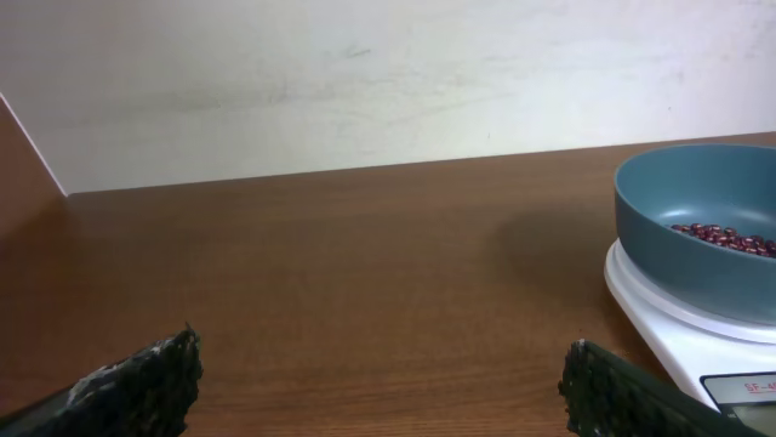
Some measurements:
Where's the blue bowl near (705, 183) relative to the claw, left or right?
Answer: right
Where's the scale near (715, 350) relative to the claw, left or right?
Answer: right
From the fingertips, how far forward (along the gripper axis) is the scale? Give it in cm. Leave out the unit.
Answer: 11.9
